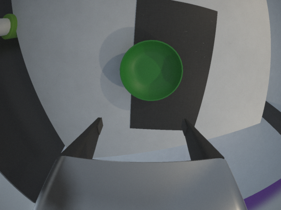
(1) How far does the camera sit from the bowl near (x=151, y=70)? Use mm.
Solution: 357 millimeters
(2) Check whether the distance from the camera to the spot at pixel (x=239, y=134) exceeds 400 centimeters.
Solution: Nope
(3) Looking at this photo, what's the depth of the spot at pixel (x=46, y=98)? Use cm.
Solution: 39.9 centimeters
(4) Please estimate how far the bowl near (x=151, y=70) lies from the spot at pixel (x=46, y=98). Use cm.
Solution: 35.4 centimeters
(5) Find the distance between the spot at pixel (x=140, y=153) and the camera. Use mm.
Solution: 1584 millimeters
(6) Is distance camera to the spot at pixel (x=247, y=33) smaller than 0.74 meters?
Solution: Yep
